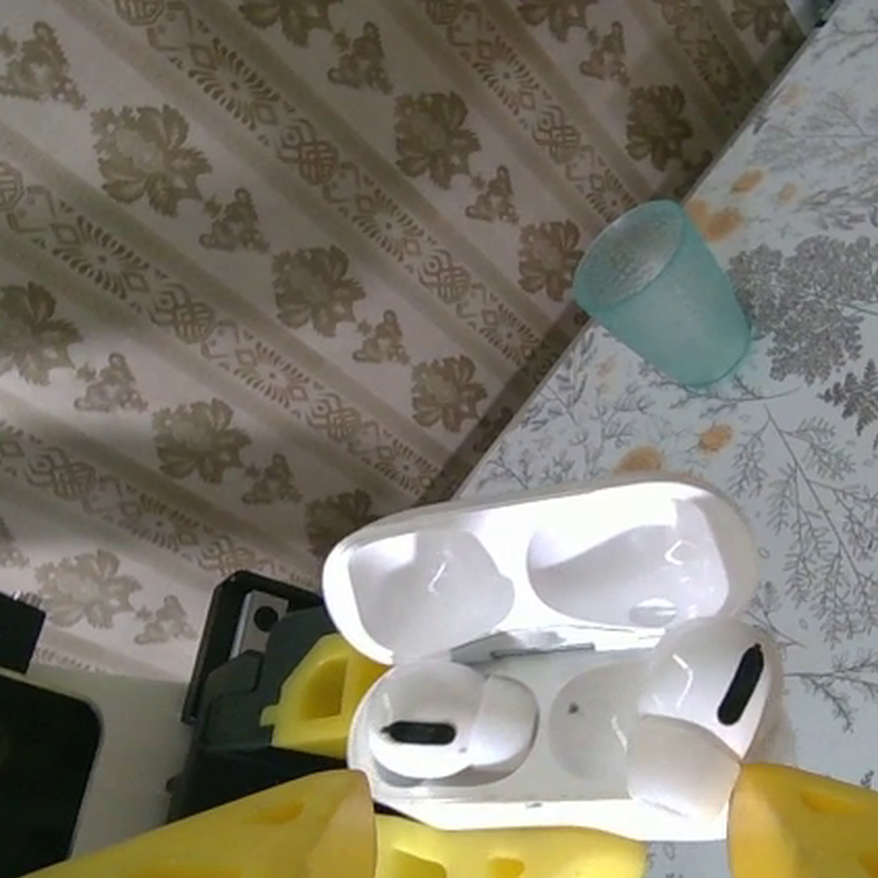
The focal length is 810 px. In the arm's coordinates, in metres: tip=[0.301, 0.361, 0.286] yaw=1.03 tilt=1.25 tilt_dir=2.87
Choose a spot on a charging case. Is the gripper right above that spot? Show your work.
Charging case: at (495, 779)
Going straight down, the gripper lands at: (595, 825)
Error right in the image ≈ -0.011 m
Error up in the image ≈ 0.006 m
Image right, in the arm's axes = (cos(yaw), sin(yaw)) = (cos(1.03), sin(1.03)) = (0.515, 0.857)
Image up, in the arm's axes = (-sin(yaw), cos(yaw)) = (-0.857, 0.515)
Move = error right * image right + error up * image up = -0.011 * (0.515, 0.857) + 0.006 * (-0.857, 0.515) = (-0.011, -0.006) m
Target = tip + move = (0.301, 0.361) + (-0.011, -0.006) = (0.290, 0.355) m
Distance to move = sqrt((-0.011)^2 + (-0.006)^2) = 0.013 m
Lined up (within 0.02 m)? 0.013 < 0.02, so yes
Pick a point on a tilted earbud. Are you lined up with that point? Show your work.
Tilted earbud: at (692, 717)
Going straight down, the gripper lands at: (595, 825)
Error right in the image ≈ 0.015 m
Error up in the image ≈ 0.009 m
Image right, in the arm's axes = (cos(yaw), sin(yaw)) = (cos(1.03), sin(1.03)) = (0.515, 0.857)
Image up, in the arm's axes = (-sin(yaw), cos(yaw)) = (-0.857, 0.515)
Move = error right * image right + error up * image up = 0.015 * (0.515, 0.857) + 0.009 * (-0.857, 0.515) = (0.000, 0.017) m
Target = tip + move = (0.301, 0.361) + (0.000, 0.017) = (0.301, 0.378) m
Distance to move = sqrt(0.000^2 + 0.017^2) = 0.017 m
Lined up (within 0.02 m)? 0.017 < 0.02, so yes
